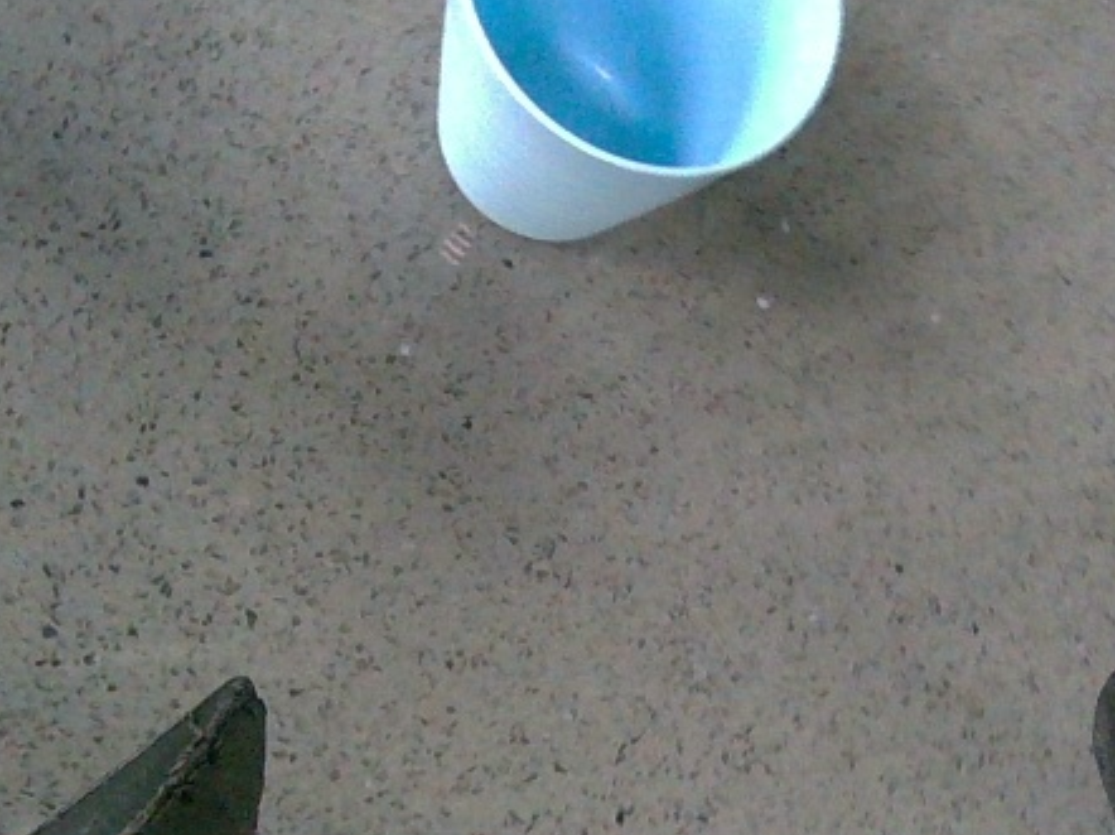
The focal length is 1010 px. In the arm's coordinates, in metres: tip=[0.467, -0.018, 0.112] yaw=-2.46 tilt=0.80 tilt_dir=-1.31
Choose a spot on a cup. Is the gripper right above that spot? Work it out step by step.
Cup: at (639, 34)
Where the gripper would land: (376, 677)
Offset right in the image: about 0.048 m
Offset up in the image: about 0.156 m
Image right, in the arm's axes = (cos(yaw), sin(yaw)) = (cos(-2.46), sin(-2.46)) = (-0.777, -0.630)
Image up, in the arm's axes = (-sin(yaw), cos(yaw)) = (0.630, -0.777)
Move = offset right * image right + offset up * image up = 0.048 * (-0.777, -0.630) + 0.156 * (0.630, -0.777) = (0.061, -0.151) m
Target = tip + move = (0.467, -0.018) + (0.061, -0.151) = (0.528, -0.169) m
Length of the move = sqrt(0.061^2 + (-0.151)^2) = 0.163 m
Lined up (within 0.02 m)? 0.163 >= 0.02, so no
